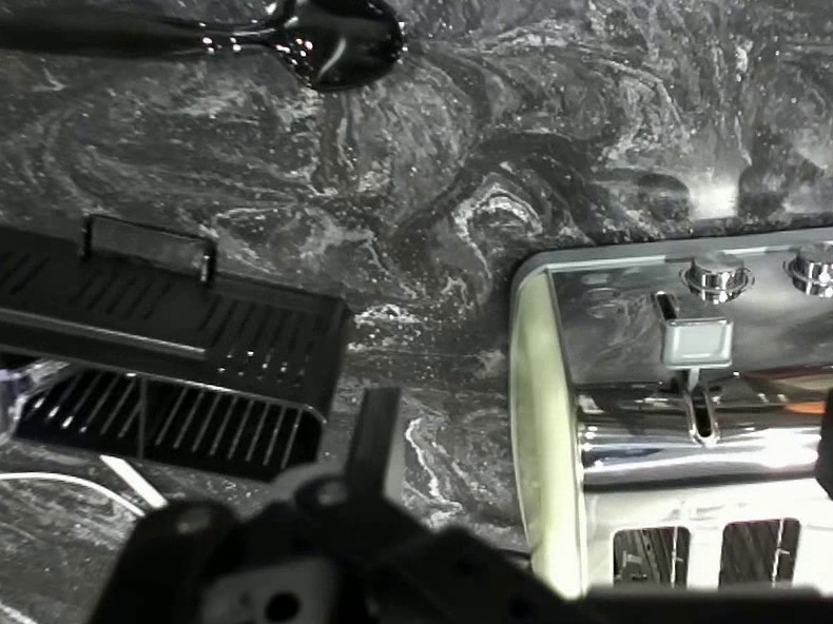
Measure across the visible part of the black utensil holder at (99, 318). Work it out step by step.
True span ≈ 13.6 cm
Edge pixels: (51, 445), (94, 216)
Span in the image = √((94 - 51)² + (445 - 216)²) = 233 px
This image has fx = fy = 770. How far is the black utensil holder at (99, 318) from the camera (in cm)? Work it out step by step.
Depth = focal length · true span / span in the image = 770 · 13.6 / 233 = 44.9 cm
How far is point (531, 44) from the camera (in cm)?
41.1
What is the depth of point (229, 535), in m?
0.106
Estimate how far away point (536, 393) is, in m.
0.382
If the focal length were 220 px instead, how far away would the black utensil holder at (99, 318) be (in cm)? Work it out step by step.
Depth = focal length · true span / span in the image = 220 · 13.6 / 233 = 12.8 cm
